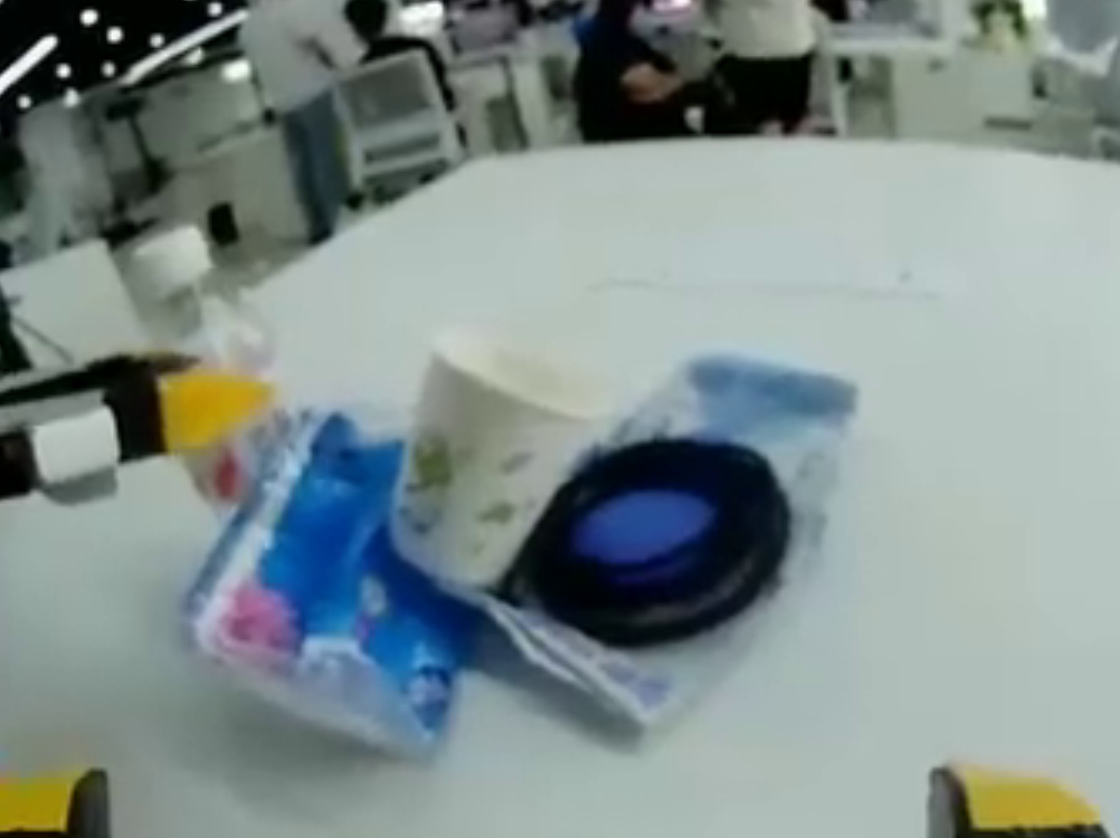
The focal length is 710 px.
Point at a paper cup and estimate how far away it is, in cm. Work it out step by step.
Location: (508, 417)
Edge pixels: (442, 582), (532, 358)
Size in the image = √((532 − 442)² + (582 − 358)²) = 241 px
True size ≈ 8.9 cm
Distance = focal length × true size / size in the image = 710 × 8.9 / 241 = 26.2 cm
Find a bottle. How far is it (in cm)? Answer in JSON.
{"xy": [196, 313], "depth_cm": 26.3}
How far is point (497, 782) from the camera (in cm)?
22.5
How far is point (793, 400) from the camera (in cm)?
33.6
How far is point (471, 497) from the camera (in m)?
0.251
